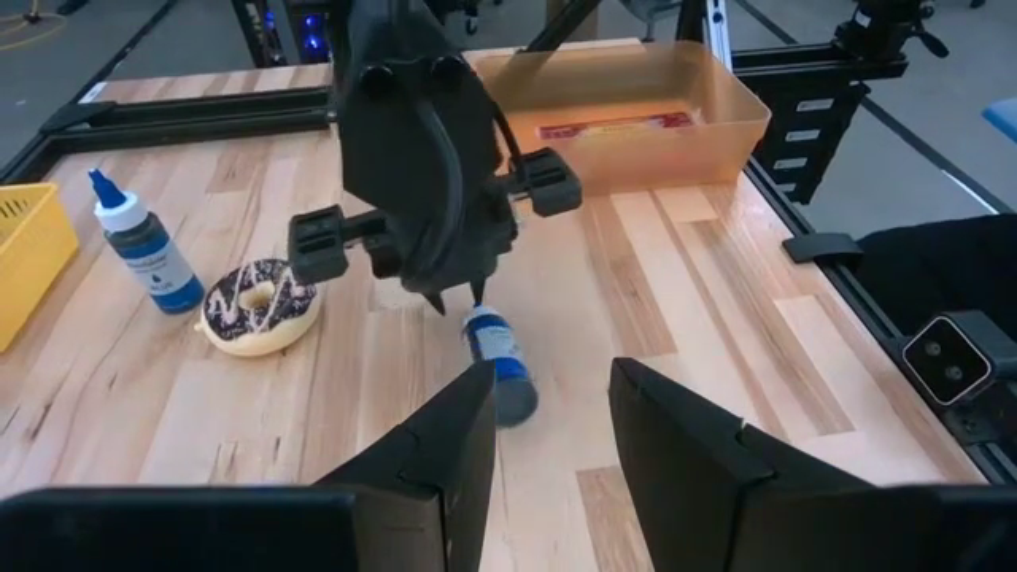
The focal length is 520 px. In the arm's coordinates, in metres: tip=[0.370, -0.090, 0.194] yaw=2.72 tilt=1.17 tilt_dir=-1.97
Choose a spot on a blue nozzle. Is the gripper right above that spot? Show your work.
Blue nozzle: at (112, 197)
Spot straight below the gripper: below the picture
Offset right in the picture ≈ -0.282 m
Offset up in the picture ≈ 0.222 m
Picture right, in the arm's axes = (cos(yaw), sin(yaw)) = (cos(2.72), sin(2.72)) = (-0.912, 0.409)
Picture up, in the arm's axes = (-sin(yaw), cos(yaw)) = (-0.409, -0.912)
Move = offset right × picture right + offset up × picture up = -0.282 × (-0.912, 0.409) + 0.222 × (-0.409, -0.912) = (0.166, -0.318) m
New position = tip + move = (0.370, -0.090) + (0.166, -0.318) = (0.536, -0.408) m
Length of the move = √(0.166² + (-0.318)²) = 0.359 m
Lined up (within 0.02 m)? 0.359 ≥ 0.02, so no
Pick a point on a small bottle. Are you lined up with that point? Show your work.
Small bottle: at (139, 239)
Spot straight below the gripper: below the picture
Offset right in the picture ≈ -0.275 m
Offset up in the picture ≈ 0.215 m
Picture right, in the arm's axes = (cos(yaw), sin(yaw)) = (cos(2.72), sin(2.72)) = (-0.912, 0.409)
Picture up, in the arm's axes = (-sin(yaw), cos(yaw)) = (-0.409, -0.912)
Move = offset right × picture right + offset up × picture up = -0.275 × (-0.912, 0.409) + 0.215 × (-0.409, -0.912) = (0.163, -0.309) m
New position = tip + move = (0.370, -0.090) + (0.163, -0.309) = (0.533, -0.399) m
Length of the move = √(0.163² + (-0.309)²) = 0.349 m
Lined up (within 0.02 m)? 0.349 ≥ 0.02, so no
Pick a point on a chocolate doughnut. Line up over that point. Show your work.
Chocolate doughnut: at (259, 309)
Spot straight below the gripper: below the picture
Offset right in the picture ≈ -0.199 m
Offset up in the picture ≈ 0.191 m
Picture right, in the arm's axes = (cos(yaw), sin(yaw)) = (cos(2.72), sin(2.72)) = (-0.912, 0.409)
Picture up, in the arm's axes = (-sin(yaw), cos(yaw)) = (-0.409, -0.912)
Move = offset right × picture right + offset up × picture up = -0.199 × (-0.912, 0.409) + 0.191 × (-0.409, -0.912) = (0.103, -0.256) m
New position = tip + move = (0.370, -0.090) + (0.103, -0.256) = (0.473, -0.346) m
Length of the move = √(0.103² + (-0.256)²) = 0.276 m
Lined up before moving (within 0.02 m)? 0.276 ≥ 0.02, so no
